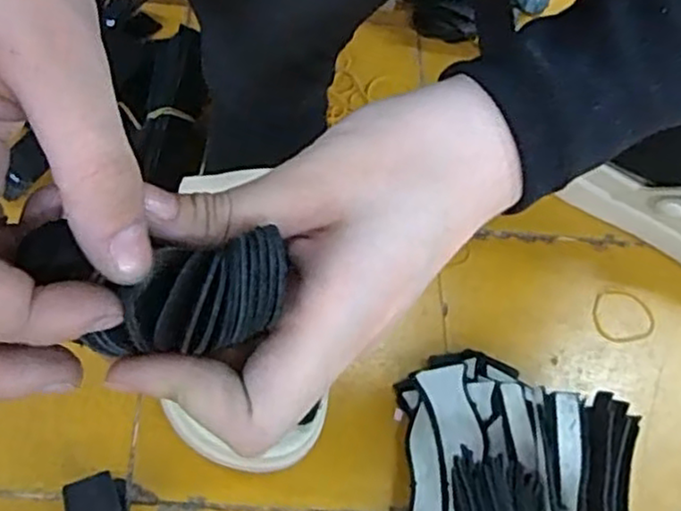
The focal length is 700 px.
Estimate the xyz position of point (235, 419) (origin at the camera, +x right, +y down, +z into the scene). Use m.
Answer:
(-0.026, 0.039, 0.166)

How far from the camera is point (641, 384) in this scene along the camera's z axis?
50.3cm

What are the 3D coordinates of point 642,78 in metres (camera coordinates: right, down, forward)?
(0.084, -0.051, 0.211)

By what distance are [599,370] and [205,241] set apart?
1.270ft

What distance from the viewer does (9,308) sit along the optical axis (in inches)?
5.72

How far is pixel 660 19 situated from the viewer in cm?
21.5

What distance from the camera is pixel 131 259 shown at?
158 mm

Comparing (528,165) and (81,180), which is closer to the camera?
(81,180)

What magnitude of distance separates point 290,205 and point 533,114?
74mm

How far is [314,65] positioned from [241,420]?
216 millimetres

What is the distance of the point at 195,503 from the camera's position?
41.0 cm

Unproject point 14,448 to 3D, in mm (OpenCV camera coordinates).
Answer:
(-196, 116, 400)

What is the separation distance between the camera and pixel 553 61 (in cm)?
20.8

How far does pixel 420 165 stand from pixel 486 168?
22mm

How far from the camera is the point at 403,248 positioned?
184 millimetres

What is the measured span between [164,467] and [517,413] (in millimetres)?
208

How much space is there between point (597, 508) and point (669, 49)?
25.4cm

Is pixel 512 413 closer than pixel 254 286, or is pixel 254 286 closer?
pixel 254 286

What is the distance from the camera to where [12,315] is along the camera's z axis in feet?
0.477

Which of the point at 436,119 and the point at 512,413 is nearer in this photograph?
the point at 436,119

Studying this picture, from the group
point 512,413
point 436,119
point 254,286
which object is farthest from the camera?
point 512,413

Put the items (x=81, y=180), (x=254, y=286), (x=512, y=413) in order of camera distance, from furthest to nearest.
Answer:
(x=512, y=413)
(x=254, y=286)
(x=81, y=180)

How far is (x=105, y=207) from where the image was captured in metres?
0.151
